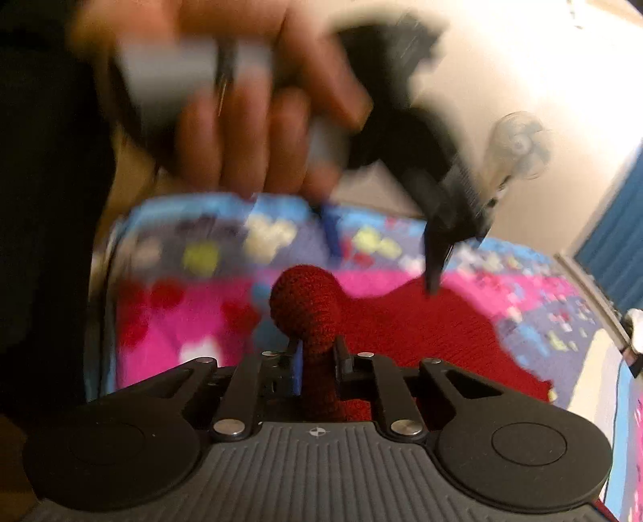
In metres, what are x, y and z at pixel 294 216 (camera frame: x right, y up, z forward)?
(-0.029, 0.065, 0.367)

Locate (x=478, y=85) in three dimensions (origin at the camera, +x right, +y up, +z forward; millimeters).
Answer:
(928, 1061, 1320)

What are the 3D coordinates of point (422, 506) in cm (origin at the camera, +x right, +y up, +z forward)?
(1.7, -3.8, 3.5)

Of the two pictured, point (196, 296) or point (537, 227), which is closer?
point (196, 296)

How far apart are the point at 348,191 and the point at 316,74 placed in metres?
1.482

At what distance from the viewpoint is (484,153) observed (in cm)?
174.3

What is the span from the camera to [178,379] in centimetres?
7.8

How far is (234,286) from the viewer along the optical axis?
9.61 inches

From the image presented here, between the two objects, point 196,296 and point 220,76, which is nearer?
point 220,76

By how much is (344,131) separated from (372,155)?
0.029 m

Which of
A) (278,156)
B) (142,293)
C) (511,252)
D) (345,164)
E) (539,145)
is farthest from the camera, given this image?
(539,145)

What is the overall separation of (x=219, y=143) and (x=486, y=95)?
75.95 inches

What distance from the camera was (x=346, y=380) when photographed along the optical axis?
0.092 meters

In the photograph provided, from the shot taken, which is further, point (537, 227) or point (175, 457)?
point (537, 227)

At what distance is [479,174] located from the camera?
1.868 meters

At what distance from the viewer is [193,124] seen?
0.101 meters

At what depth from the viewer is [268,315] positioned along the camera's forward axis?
23.6 cm

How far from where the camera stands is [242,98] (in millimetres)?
105

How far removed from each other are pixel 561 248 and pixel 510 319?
176.3cm

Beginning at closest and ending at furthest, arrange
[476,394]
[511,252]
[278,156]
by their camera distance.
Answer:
[476,394] → [278,156] → [511,252]

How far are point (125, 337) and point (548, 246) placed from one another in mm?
2294

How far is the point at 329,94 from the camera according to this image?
120 mm

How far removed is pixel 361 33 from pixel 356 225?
0.317 m
